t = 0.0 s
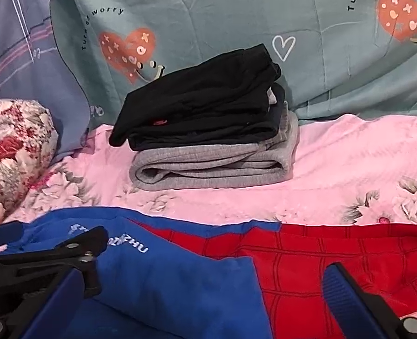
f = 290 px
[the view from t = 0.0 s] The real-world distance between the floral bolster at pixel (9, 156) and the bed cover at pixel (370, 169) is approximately 68.4 cm.
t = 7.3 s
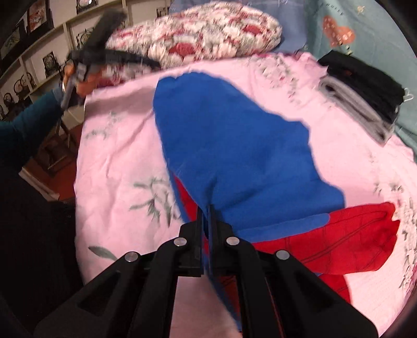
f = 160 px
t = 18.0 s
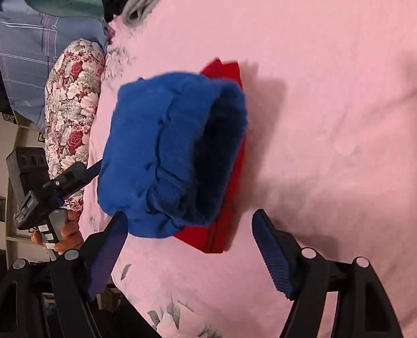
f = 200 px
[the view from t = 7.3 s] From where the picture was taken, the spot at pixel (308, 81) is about 34.3 cm away.
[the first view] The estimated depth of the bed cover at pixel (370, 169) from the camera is 38.7 cm.
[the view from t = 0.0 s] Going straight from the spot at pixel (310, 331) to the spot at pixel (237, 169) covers 26.8 cm.
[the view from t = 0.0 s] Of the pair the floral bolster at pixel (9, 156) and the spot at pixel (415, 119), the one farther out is the floral bolster at pixel (9, 156).
